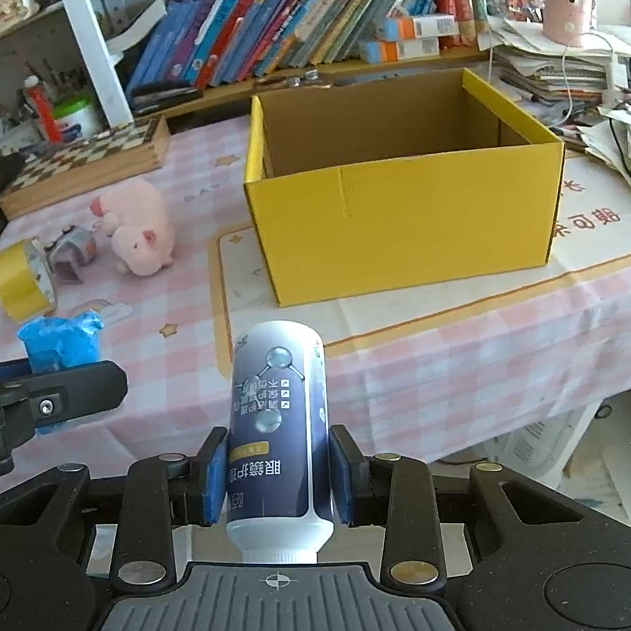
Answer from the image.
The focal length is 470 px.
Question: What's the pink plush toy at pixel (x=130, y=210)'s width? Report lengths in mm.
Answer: 62 mm.

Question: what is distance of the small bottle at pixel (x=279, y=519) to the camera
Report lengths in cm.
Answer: 11.0 cm.

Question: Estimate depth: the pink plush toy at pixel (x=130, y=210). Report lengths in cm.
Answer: 43.9 cm.

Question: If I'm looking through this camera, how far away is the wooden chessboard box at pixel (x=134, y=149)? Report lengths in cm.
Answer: 63.4 cm.

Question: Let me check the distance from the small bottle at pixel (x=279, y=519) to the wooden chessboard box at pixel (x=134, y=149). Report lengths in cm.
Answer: 64.7 cm.

